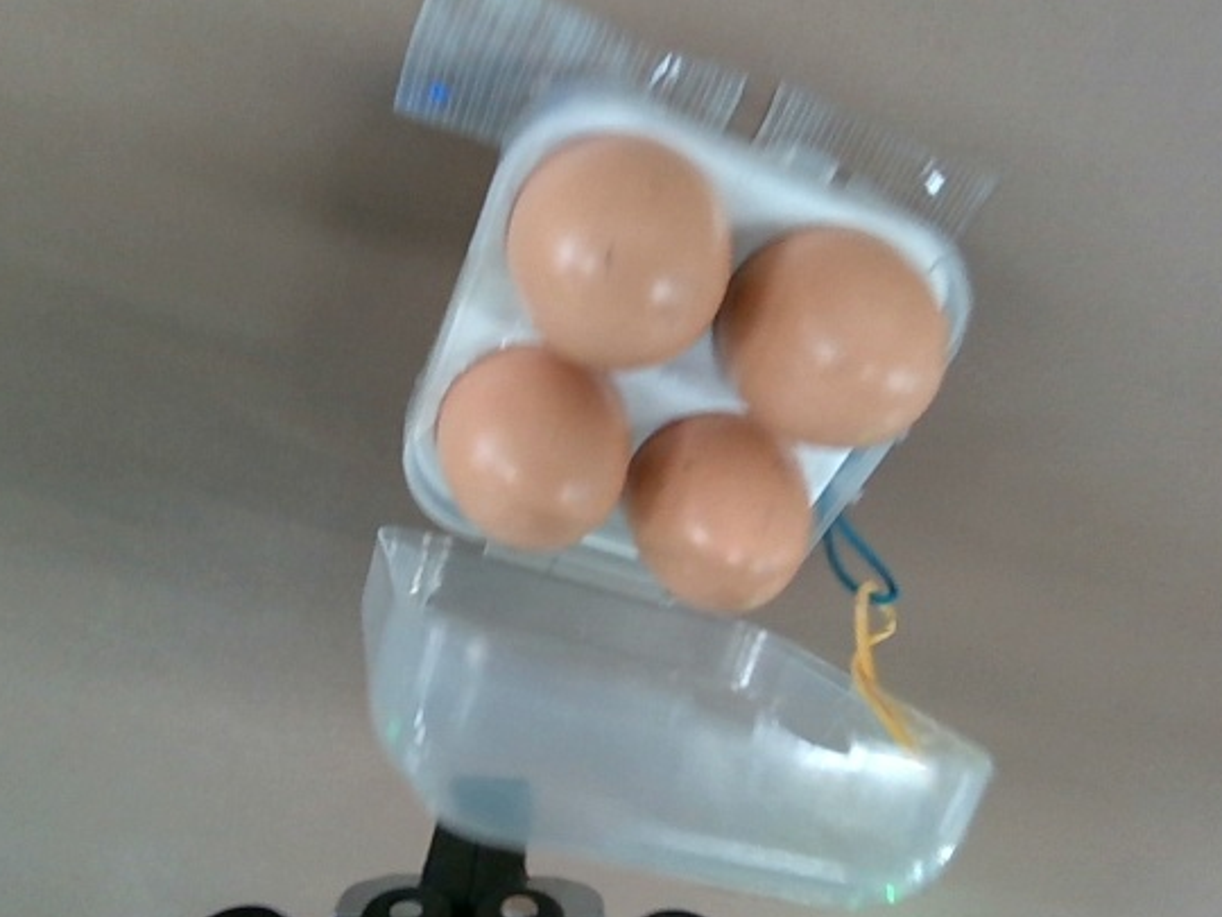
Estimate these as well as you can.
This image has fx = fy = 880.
**Question:** The egg: how wide? Tell me briefly.
**Answer:** Looks like 0.041 meters.

**Question:** I want to know how far the egg at (618, 247) is from the white four-cell tray at (682, 390). Tell me briefly.
**Answer:** approx 0.045 meters

**Question:** Depth estimate for the egg, please. Tell me briefly.
**Answer:** Estimated at 0.154 meters.

